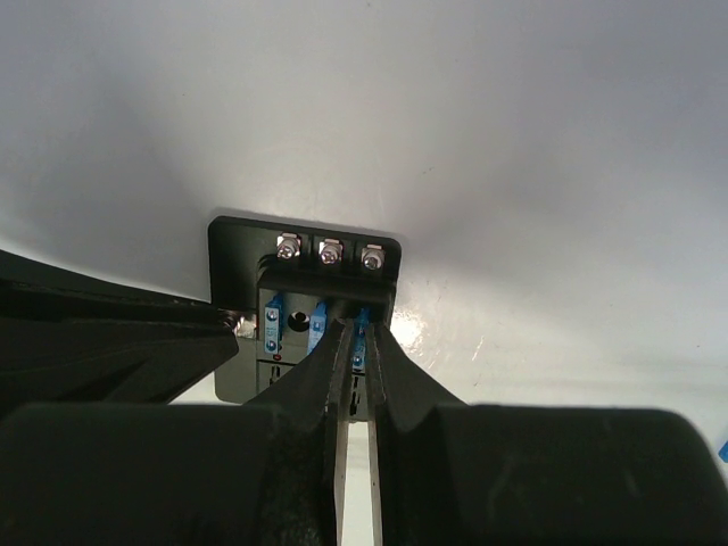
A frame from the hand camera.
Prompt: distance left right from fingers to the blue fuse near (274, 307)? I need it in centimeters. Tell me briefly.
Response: Probably 2.6 cm left.

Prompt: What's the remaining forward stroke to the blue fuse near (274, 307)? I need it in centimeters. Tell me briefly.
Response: Roughly 0.9 cm ahead of the tips.

